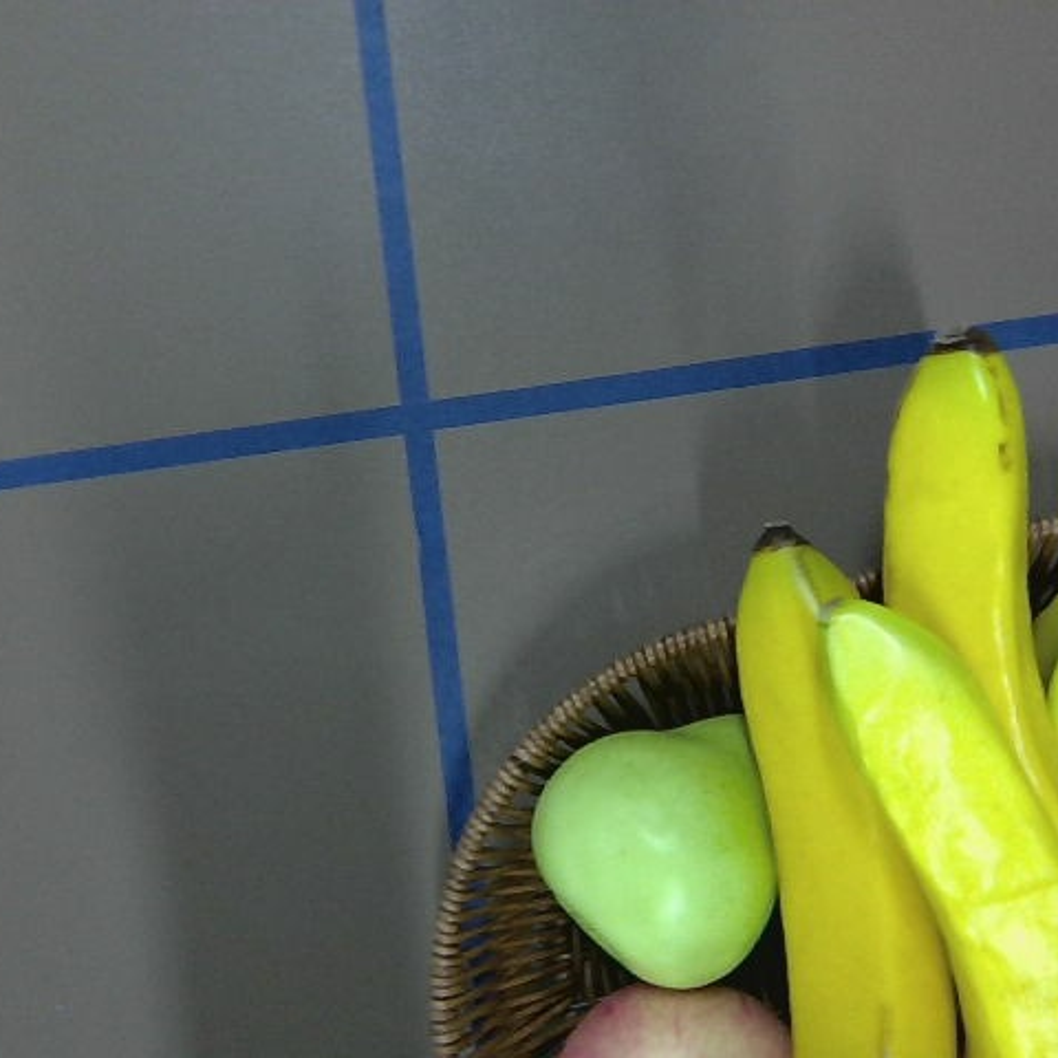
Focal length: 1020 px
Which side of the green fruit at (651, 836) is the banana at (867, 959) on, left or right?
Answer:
Right.
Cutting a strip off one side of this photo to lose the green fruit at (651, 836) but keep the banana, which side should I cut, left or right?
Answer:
Left.
